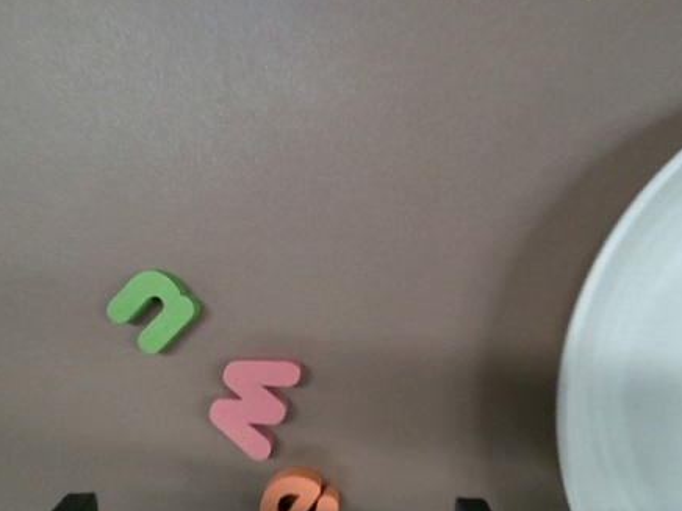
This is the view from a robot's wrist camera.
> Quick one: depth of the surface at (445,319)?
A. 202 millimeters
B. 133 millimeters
A
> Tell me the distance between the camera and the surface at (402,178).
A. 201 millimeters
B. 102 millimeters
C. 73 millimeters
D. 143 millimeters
A
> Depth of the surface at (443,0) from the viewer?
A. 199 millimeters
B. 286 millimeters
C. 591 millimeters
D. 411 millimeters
A
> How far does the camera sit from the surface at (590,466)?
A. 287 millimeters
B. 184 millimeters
B
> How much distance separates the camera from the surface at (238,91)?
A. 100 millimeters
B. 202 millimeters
B
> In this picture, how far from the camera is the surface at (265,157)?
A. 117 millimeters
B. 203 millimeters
B
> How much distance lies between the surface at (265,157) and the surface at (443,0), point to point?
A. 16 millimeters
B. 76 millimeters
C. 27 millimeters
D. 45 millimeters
B
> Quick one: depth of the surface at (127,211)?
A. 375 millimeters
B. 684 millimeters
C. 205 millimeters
C
